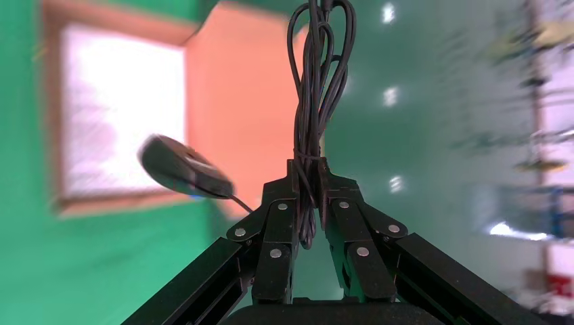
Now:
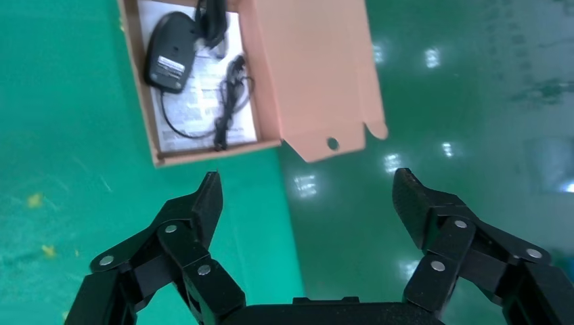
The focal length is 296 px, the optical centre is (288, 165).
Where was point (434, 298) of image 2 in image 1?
on the gripper
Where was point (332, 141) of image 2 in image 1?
hidden
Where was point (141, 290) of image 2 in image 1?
on the gripper
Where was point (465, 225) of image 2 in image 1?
on the gripper
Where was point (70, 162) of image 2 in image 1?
out of view
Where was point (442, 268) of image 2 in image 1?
on the gripper
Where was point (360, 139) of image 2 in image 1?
hidden
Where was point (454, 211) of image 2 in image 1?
on the gripper
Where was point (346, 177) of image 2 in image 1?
hidden
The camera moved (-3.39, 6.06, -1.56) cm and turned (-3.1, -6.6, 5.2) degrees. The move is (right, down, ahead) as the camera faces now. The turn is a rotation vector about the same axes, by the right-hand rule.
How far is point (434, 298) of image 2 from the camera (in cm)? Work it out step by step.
In image 1: it moves with the camera, so can't triangulate
Depth by eye ≈ 7.3 cm
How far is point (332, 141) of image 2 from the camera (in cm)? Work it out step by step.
In image 1: hidden, so can't triangulate
Depth by eye ≈ 50.4 cm
